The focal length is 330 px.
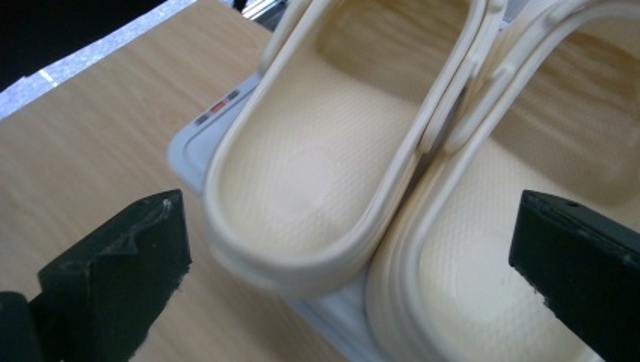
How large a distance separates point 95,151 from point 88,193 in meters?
0.056

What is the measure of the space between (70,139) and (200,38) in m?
0.219

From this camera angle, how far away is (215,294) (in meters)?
0.324

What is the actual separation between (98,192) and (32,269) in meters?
0.095

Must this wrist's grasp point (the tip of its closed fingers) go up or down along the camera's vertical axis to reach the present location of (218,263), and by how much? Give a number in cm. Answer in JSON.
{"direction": "down", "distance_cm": 7.9}

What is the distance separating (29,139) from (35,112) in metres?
0.041

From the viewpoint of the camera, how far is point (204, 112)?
16.39 inches

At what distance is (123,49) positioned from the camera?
463mm

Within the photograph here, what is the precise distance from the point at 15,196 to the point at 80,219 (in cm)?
8.3

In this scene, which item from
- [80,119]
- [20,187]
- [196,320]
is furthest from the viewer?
[80,119]

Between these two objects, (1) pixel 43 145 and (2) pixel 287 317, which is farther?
(1) pixel 43 145

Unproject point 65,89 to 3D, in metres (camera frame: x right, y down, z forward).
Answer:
(-0.334, -0.120, 0.429)

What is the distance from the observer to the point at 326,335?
1.013 feet

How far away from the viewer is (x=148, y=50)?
0.464 m

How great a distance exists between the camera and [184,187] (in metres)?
0.373

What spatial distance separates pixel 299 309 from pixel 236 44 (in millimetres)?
373

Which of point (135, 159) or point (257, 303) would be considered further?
point (135, 159)

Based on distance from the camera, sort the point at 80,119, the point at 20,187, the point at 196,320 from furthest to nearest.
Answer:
the point at 80,119, the point at 20,187, the point at 196,320

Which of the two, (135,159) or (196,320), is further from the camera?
(135,159)

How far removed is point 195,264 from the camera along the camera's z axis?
336 millimetres

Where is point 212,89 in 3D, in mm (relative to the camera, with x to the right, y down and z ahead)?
(-143, -122, 437)

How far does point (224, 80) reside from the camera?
445mm

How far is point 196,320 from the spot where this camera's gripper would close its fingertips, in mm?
269

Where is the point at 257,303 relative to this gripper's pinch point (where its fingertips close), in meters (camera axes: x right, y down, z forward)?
(-0.070, 0.115, 0.209)

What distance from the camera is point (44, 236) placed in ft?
1.132

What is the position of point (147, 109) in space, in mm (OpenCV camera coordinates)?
(-222, -92, 420)
